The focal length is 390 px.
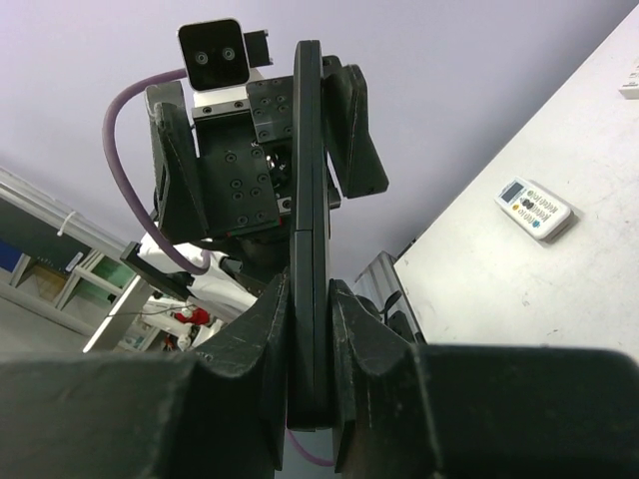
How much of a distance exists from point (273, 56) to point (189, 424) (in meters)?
0.69

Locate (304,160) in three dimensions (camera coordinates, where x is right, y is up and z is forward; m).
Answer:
(-0.005, 0.027, 0.138)

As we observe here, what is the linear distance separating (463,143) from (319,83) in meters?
0.64

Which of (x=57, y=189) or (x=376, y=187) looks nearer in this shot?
(x=376, y=187)

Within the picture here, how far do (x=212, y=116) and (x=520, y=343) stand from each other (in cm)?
38.9

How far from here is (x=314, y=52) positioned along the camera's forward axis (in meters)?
0.16

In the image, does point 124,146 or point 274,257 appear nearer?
point 274,257

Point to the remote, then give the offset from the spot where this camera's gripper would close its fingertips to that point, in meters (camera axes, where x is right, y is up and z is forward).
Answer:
(310, 190), offset (0.000, 0.035, -0.018)

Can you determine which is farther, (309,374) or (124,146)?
(124,146)

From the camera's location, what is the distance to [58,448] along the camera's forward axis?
29 millimetres

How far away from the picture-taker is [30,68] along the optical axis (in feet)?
2.04

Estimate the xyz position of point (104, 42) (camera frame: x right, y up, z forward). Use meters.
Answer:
(-0.334, 0.307, 0.610)

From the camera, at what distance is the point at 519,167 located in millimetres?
599

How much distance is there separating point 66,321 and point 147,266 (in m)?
2.75

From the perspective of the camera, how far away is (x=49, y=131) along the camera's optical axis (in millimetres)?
665

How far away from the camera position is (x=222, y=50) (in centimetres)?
26.3

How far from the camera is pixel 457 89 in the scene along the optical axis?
0.68 meters

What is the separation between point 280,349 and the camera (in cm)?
8.6
